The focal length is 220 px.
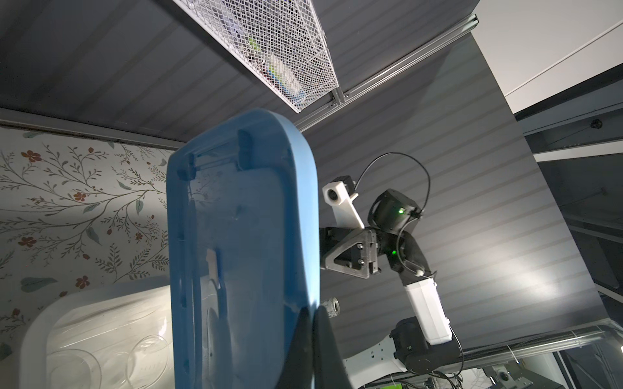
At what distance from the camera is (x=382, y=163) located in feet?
2.760

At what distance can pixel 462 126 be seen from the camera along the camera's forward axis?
0.763 m

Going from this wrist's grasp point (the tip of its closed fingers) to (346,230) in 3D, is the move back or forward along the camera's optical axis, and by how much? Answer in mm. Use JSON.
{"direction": "forward", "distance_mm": 259}

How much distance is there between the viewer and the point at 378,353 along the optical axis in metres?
0.548

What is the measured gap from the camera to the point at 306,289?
91mm

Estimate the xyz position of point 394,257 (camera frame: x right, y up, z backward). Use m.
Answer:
(0.154, -0.110, -0.410)

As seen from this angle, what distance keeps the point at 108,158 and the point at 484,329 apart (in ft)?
3.913

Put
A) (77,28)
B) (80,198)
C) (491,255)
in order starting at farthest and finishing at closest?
(491,255) → (80,198) → (77,28)

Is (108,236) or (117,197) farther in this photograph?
(117,197)

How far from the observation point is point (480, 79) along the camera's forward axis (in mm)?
741

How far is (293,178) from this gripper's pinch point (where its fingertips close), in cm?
5.8

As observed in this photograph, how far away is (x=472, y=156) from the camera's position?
759mm

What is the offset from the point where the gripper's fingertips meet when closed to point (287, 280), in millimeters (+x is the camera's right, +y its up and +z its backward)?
(-10, 13, -8)

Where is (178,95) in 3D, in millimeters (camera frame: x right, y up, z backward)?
(-292, 204, -480)

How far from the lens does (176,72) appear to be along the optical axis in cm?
42.0

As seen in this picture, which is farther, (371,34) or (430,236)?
(430,236)

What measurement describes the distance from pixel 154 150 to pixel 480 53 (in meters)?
1.036

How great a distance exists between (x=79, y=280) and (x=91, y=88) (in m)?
0.298

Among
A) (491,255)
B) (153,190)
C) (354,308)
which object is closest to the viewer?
(153,190)

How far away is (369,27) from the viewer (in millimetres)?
546

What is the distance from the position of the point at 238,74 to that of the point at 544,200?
98.9 centimetres

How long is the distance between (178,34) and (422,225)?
0.855 m

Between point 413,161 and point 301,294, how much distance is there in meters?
0.829

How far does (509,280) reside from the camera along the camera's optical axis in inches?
29.48

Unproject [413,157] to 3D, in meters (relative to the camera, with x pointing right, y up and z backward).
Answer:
(0.375, 0.130, -0.809)

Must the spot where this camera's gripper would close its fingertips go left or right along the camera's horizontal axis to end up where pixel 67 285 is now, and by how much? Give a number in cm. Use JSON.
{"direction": "left", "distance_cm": 34.9}

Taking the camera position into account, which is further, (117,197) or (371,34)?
(371,34)
